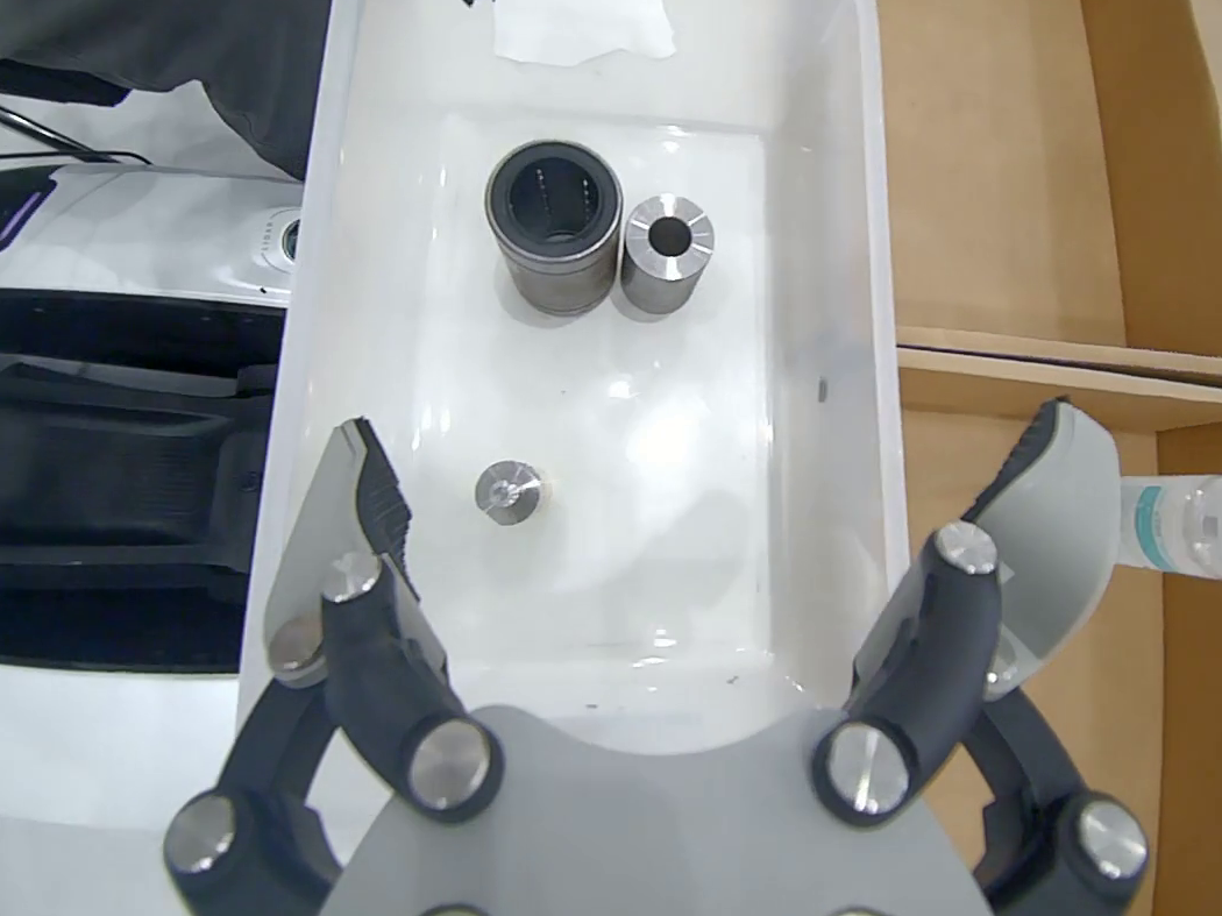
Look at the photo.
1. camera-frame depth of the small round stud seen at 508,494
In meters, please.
0.211 meters
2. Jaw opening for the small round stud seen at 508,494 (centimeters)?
2.5 centimeters
